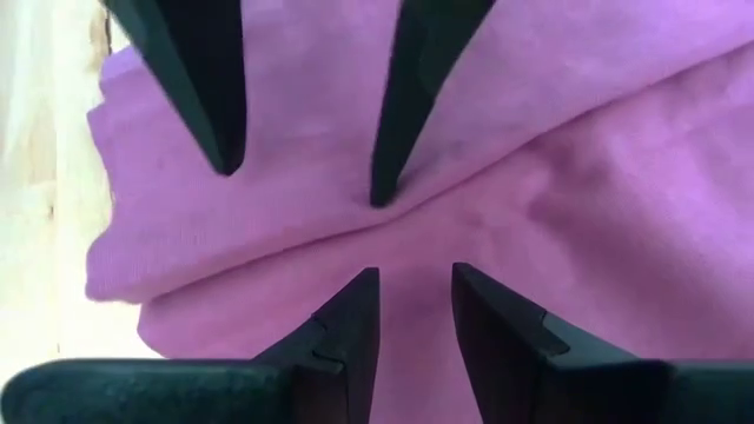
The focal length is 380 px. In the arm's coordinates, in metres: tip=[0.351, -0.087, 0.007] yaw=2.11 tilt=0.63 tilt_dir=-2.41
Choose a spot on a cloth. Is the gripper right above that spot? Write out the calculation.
Cloth: pixel (411, 277)
Going straight down, the gripper lands at: (417, 286)
Error right in the image ≈ -0.002 m
Error up in the image ≈ 0.003 m
Image right, in the arm's axes = (cos(yaw), sin(yaw)) = (cos(2.11), sin(2.11)) = (-0.513, 0.858)
Image up, in the arm's axes = (-sin(yaw), cos(yaw)) = (-0.858, -0.513)
Move = error right · image right + error up · image up = -0.002 · (-0.513, 0.858) + 0.003 · (-0.858, -0.513) = (-0.002, -0.003) m
New position = tip + move = (0.351, -0.087) + (-0.002, -0.003) = (0.349, -0.090) m
Distance to move = √((-0.002)² + (-0.003)²) = 0.004 m
Lined up (within 0.02 m)? 0.004 < 0.02, so yes
